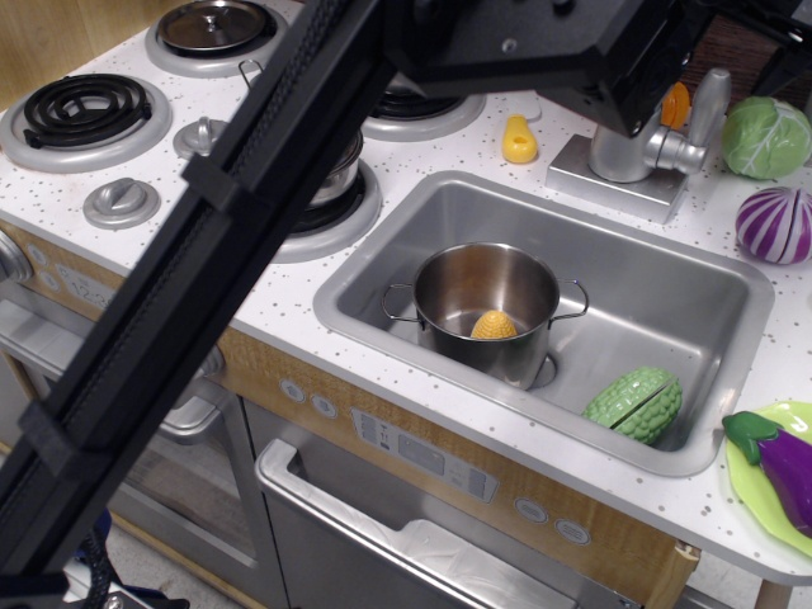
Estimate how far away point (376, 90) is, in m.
0.191
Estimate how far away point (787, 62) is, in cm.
46.1
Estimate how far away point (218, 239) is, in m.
0.180
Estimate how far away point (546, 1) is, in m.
0.177
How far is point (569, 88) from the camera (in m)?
0.206
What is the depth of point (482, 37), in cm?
18.3
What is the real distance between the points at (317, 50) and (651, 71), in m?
0.086
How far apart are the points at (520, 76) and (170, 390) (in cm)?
11.5
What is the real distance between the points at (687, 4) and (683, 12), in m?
0.007
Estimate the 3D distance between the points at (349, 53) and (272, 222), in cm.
4.4
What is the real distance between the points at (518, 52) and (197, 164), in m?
0.081
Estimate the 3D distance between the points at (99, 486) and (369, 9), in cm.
13.4
